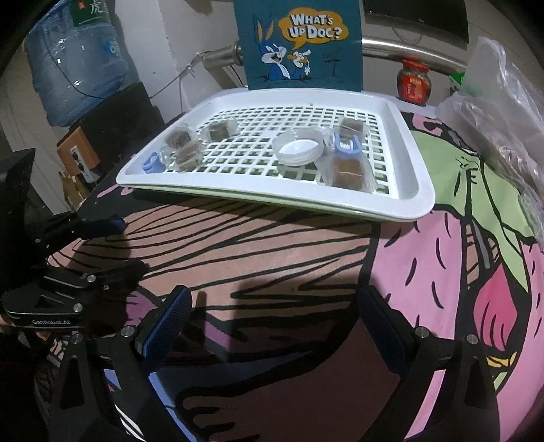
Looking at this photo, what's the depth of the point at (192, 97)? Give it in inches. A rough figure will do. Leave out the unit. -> 18
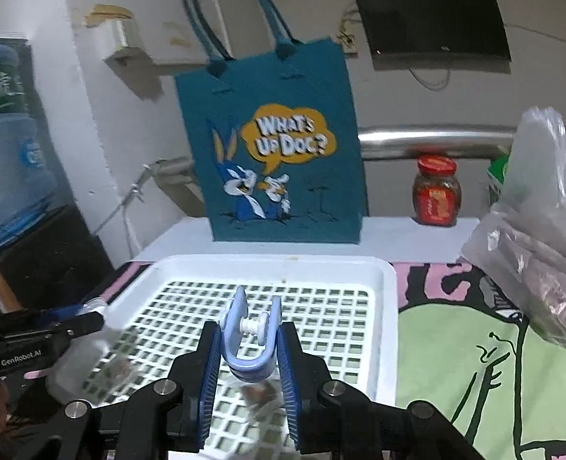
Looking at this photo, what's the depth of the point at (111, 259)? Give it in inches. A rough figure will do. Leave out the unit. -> 24
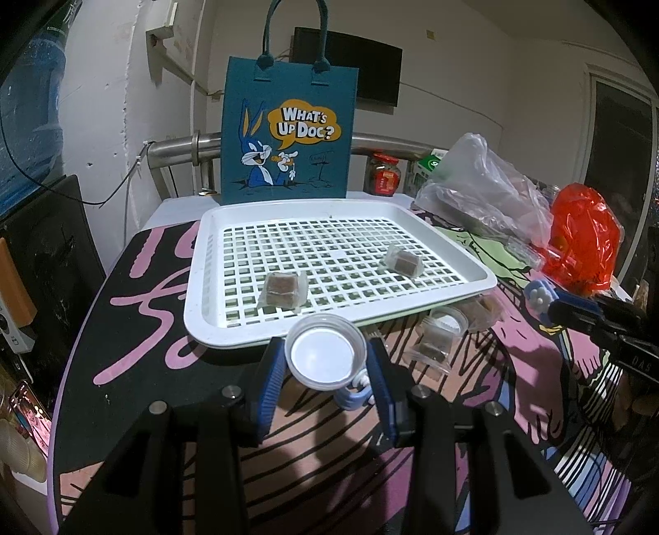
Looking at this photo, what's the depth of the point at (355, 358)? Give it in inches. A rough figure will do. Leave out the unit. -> 5
